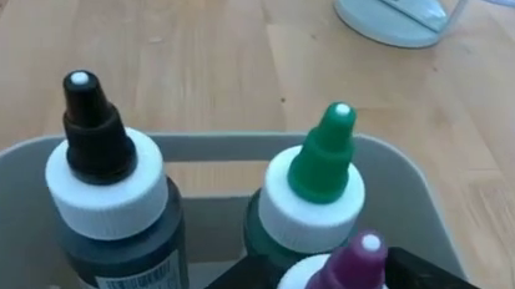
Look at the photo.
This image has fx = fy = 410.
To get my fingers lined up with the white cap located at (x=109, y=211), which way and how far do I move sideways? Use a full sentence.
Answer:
For the fingers to line up with the white cap located at (x=109, y=211), the hand should shift 5.3cm to the left.
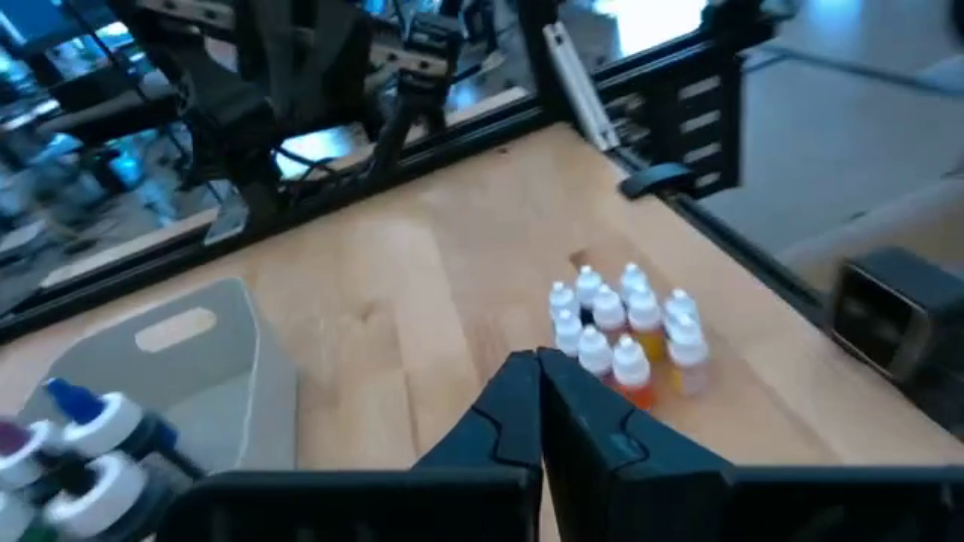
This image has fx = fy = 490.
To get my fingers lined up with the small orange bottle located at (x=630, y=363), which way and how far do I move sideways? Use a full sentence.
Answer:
For the fingers to line up with the small orange bottle located at (x=630, y=363), the hand should shift 5.9cm to the right.
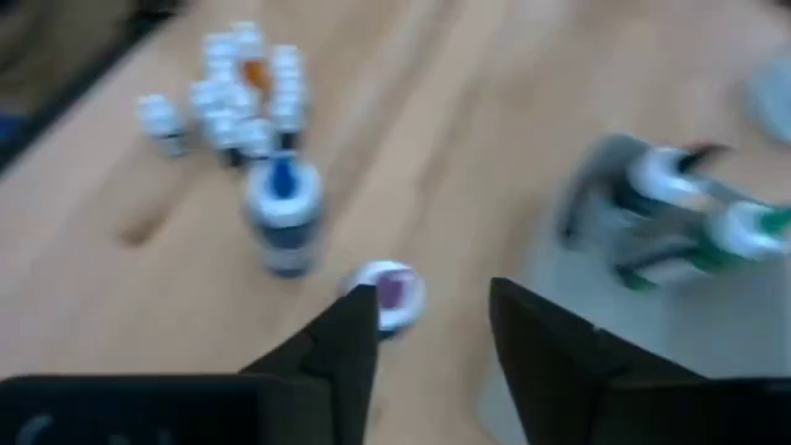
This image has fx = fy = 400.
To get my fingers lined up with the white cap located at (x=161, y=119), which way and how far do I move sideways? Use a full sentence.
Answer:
For the fingers to line up with the white cap located at (x=161, y=119), the hand should shift 14.6cm to the left.
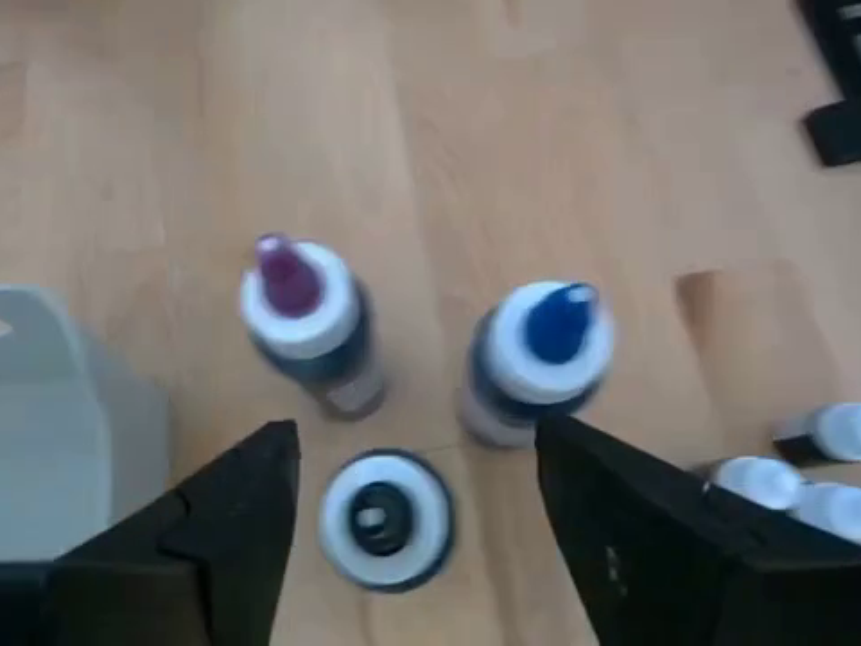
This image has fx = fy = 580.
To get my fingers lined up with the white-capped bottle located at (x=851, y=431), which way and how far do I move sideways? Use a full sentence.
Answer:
For the fingers to line up with the white-capped bottle located at (x=851, y=431), the hand should shift 13.7cm to the right.
